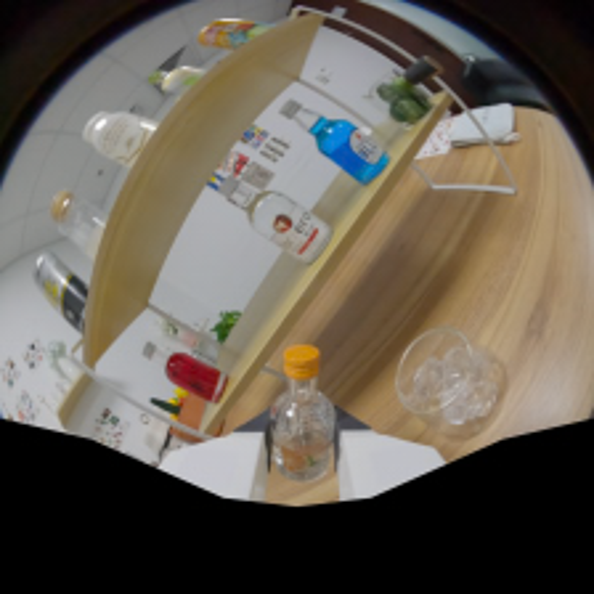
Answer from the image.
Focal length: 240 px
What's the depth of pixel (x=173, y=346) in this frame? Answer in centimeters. 134.3 centimeters
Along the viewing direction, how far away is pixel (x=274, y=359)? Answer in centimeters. 59.7 centimeters
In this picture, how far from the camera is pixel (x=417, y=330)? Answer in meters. 0.252 meters
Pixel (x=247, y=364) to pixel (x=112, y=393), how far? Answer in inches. 41.8 inches
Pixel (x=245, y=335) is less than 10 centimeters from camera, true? no
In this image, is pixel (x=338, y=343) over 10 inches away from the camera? yes
